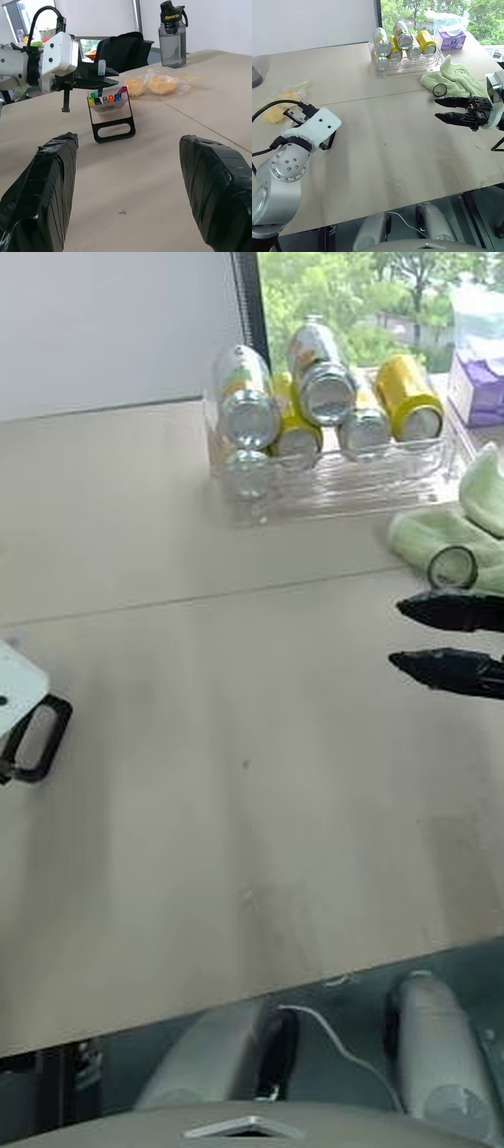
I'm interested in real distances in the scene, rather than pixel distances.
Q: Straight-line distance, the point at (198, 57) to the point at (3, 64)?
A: 66.5cm.
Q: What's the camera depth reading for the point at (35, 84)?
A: 32.7cm.
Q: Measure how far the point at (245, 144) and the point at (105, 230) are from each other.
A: 24.1cm.
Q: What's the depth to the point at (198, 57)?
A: 81.0cm.
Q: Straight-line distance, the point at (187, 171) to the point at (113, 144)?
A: 32.1cm.
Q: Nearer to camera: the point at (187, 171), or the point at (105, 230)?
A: The point at (187, 171).
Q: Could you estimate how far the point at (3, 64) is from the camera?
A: 30.3cm.
